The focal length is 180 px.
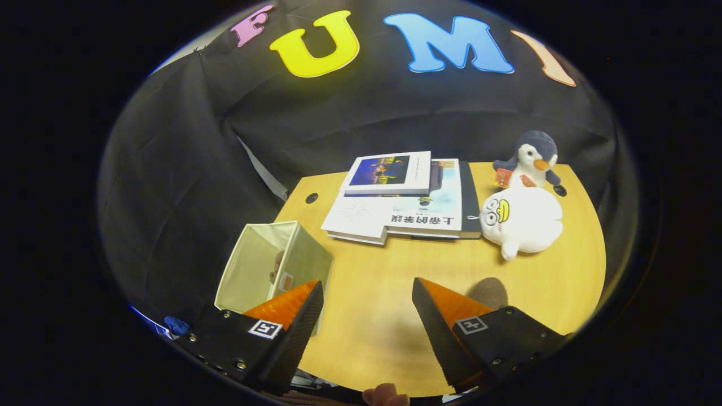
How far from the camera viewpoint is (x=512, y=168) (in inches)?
12.60

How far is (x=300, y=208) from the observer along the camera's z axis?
0.699 meters

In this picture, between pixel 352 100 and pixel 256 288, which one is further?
pixel 352 100

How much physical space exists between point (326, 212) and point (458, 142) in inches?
21.17

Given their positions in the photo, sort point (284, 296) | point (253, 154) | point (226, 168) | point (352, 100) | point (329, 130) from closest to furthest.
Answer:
point (284, 296)
point (352, 100)
point (329, 130)
point (226, 168)
point (253, 154)

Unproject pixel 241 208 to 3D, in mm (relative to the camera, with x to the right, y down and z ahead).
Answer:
(-702, -10, 865)

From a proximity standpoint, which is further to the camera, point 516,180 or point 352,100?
point 352,100

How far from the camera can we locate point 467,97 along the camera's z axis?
0.404 meters

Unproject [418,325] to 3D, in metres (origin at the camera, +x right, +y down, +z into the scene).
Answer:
(0.100, 0.257, 0.284)

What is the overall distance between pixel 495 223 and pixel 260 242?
57.5 centimetres

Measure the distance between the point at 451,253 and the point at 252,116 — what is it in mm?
1006

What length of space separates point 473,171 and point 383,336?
1.884 feet

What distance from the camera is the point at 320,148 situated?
2.424 ft

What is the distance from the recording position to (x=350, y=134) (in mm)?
651

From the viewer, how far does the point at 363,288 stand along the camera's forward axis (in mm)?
383

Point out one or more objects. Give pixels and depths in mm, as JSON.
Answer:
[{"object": "open box", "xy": [265, 265], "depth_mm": 453}, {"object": "tabletop", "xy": [383, 281], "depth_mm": 380}]

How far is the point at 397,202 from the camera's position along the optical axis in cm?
42.6

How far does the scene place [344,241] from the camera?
50.0 cm
